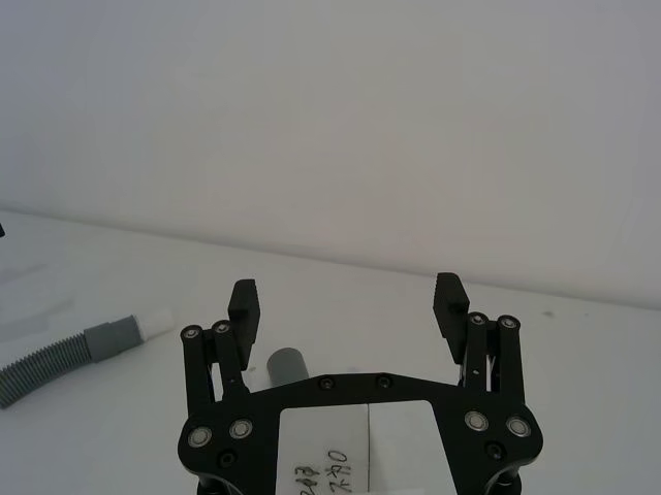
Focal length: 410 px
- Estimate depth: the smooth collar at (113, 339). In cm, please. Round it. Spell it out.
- Thirty-one centimetres.
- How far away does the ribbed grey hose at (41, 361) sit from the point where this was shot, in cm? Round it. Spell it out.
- Twenty-nine centimetres.
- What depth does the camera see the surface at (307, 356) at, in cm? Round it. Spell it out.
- Thirty-four centimetres.
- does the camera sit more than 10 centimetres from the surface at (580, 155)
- Yes.
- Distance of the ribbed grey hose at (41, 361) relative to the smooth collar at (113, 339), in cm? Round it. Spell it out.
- Five centimetres.
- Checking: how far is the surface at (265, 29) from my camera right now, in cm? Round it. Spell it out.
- Thirty-five centimetres.
